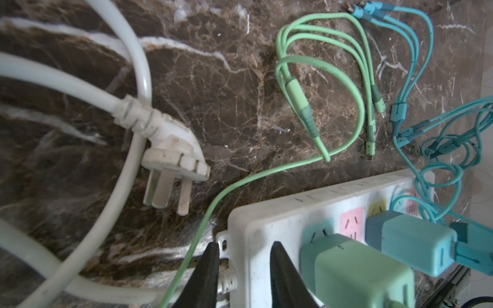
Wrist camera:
Lateral offset direction of the white power strip located at (280, 221) relative to the TCP: left or right? Return JSON.
Answer:
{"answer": "right"}
